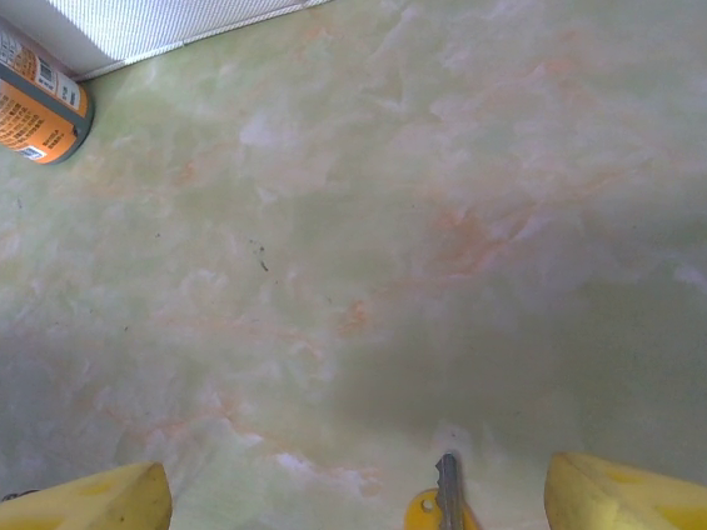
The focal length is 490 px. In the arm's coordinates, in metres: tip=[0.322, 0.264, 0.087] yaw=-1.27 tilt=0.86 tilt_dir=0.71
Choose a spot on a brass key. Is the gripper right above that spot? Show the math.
Brass key: at (444, 521)
Where the gripper would land: (450, 470)
Gap right in the image ≈ -0.003 m
Gap up in the image ≈ -0.015 m
Image right, in the arm's axes = (cos(yaw), sin(yaw)) = (cos(-1.27), sin(-1.27)) = (0.296, -0.955)
Image up, in the arm's axes = (-sin(yaw), cos(yaw)) = (0.955, 0.296)
Move = gap right * image right + gap up * image up = -0.003 * (0.296, -0.955) + (-0.015) * (0.955, 0.296) = (-0.015, -0.002) m
Target = tip + move = (0.322, 0.264) + (-0.015, -0.002) = (0.307, 0.262) m
Length of the move = sqrt((-0.015)^2 + (-0.002)^2) = 0.015 m
Lined up (within 0.02 m)? 0.015 < 0.02, so yes
